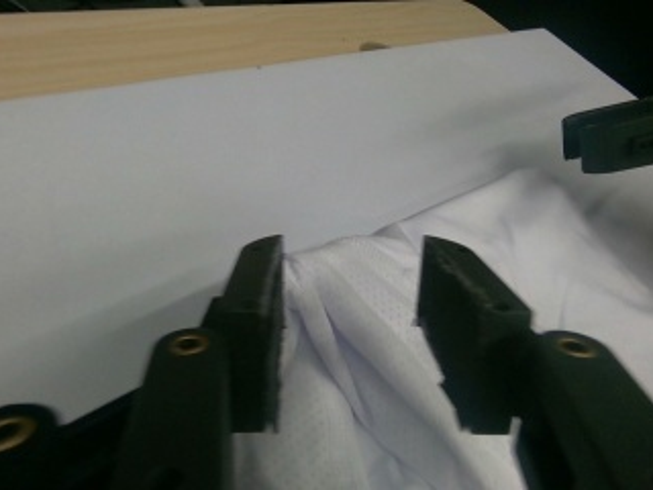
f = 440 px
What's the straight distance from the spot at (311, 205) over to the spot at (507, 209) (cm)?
11.7 cm
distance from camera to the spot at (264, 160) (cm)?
20.7 cm
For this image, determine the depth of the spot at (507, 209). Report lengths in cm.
24.6 cm
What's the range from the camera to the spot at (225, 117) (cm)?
21.7 cm
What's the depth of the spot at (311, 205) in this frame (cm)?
19.8 cm
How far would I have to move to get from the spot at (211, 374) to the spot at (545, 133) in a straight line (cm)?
33.6 cm
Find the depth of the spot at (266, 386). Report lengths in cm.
7.4 cm
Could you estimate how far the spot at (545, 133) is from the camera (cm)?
32.9 cm
